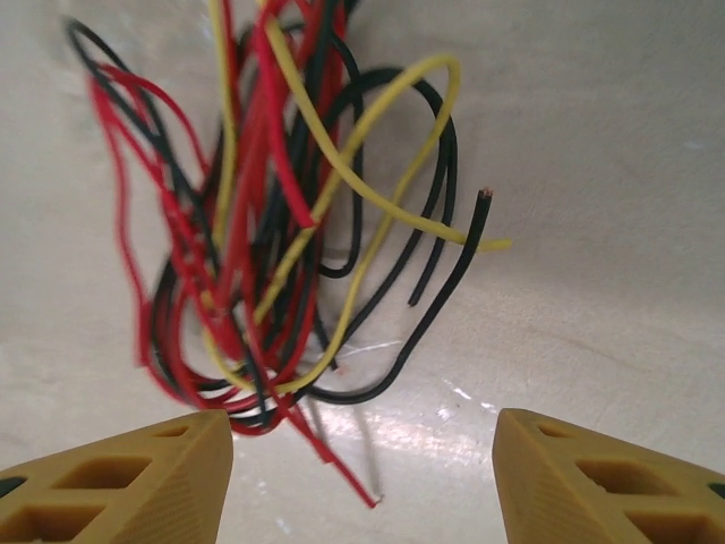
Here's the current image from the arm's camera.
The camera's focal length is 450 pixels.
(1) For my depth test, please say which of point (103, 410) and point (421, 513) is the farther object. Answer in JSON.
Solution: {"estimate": "point (103, 410)"}
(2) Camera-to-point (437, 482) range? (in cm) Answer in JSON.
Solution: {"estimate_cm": 16.6}
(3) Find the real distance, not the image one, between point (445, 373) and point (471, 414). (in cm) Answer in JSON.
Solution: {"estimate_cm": 1.7}
